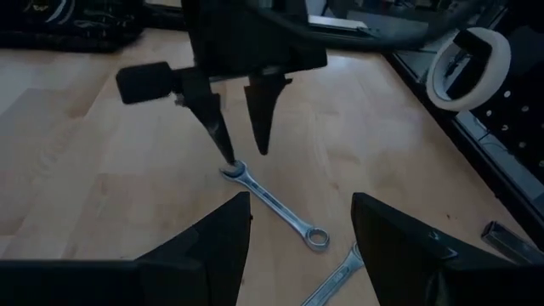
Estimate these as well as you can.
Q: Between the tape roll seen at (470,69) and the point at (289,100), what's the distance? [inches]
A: Approximately 11.1 in.
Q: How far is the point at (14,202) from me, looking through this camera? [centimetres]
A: It's roughly 24.4 cm from the lens.
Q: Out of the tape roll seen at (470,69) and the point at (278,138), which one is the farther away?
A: It would be the tape roll seen at (470,69).
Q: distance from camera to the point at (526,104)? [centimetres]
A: 34.3 cm.
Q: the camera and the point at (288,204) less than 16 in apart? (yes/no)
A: Yes.
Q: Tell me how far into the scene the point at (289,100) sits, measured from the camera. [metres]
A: Maybe 0.429 m.
